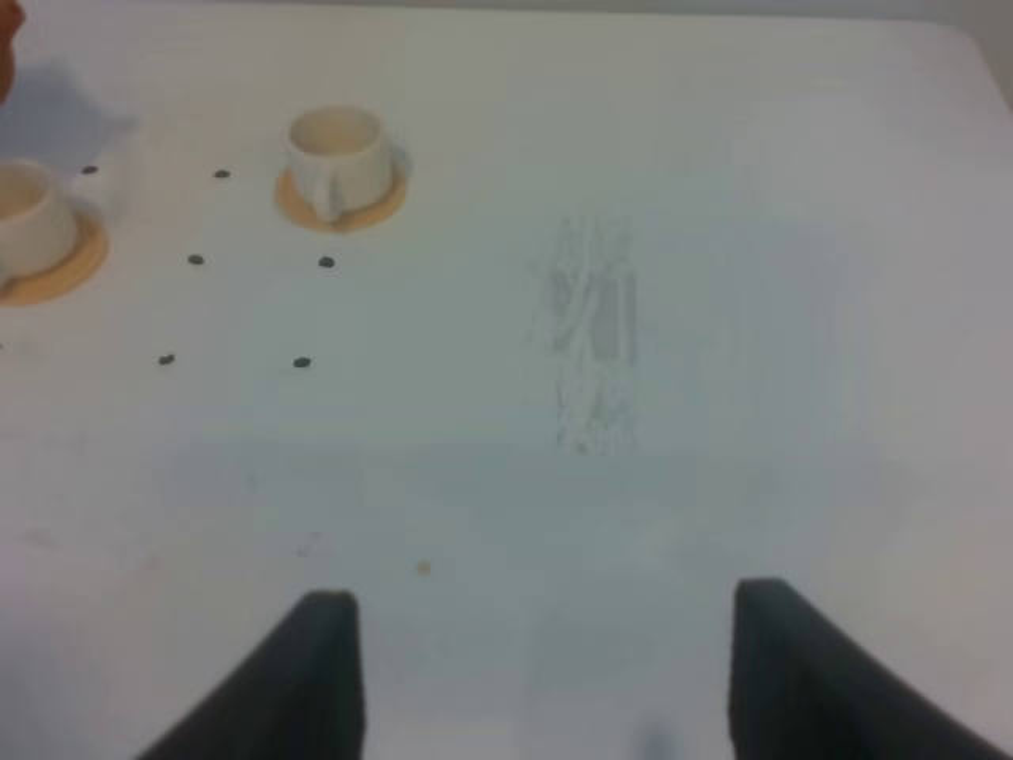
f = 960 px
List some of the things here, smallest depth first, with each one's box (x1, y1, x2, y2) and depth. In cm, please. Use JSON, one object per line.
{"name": "white mug", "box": [0, 160, 78, 287], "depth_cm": 48.2}
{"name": "white mug", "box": [288, 106, 394, 223], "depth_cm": 50.5}
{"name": "round wooden coaster", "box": [0, 211, 109, 306], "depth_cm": 51.7}
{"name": "round wooden coaster", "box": [275, 169, 407, 233], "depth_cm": 53.9}

